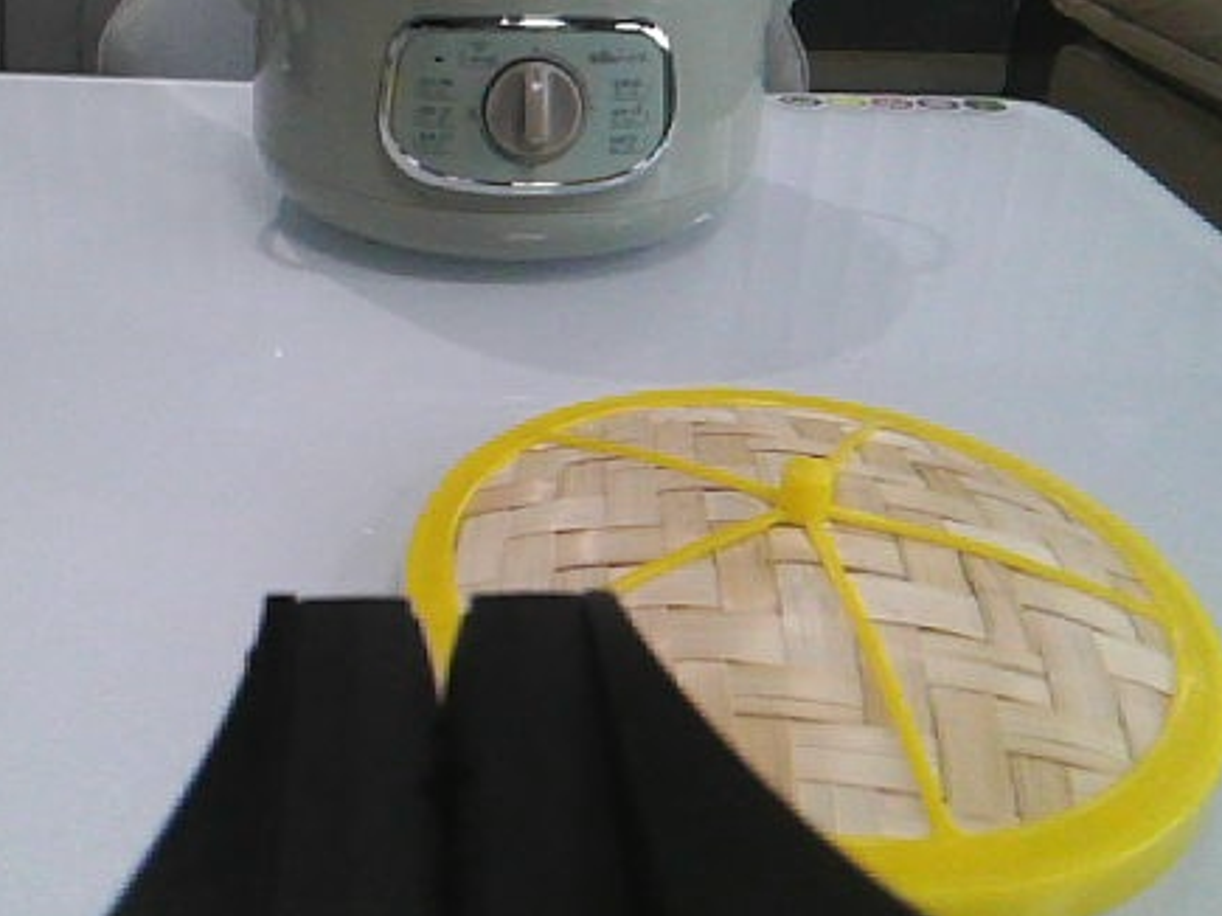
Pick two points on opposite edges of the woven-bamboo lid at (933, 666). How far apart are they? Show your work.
Real size ≈ 21.9 cm
Opposite edges: (500, 435), (1204, 810)
Size in the image = √((1204 − 500)² + (810 − 435)²) = 798 px
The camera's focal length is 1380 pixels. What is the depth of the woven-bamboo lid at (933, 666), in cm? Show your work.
Distance = focal length × real size ÷ size in the image = 1380 × 21.9 ÷ 798 = 37.9 cm
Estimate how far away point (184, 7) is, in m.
0.954
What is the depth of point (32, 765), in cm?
35.0
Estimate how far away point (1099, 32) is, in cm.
158.3
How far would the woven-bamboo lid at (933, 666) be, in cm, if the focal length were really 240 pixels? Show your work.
Distance = focal length × real size ÷ size in the image = 240 × 21.9 ÷ 798 = 6.6 cm
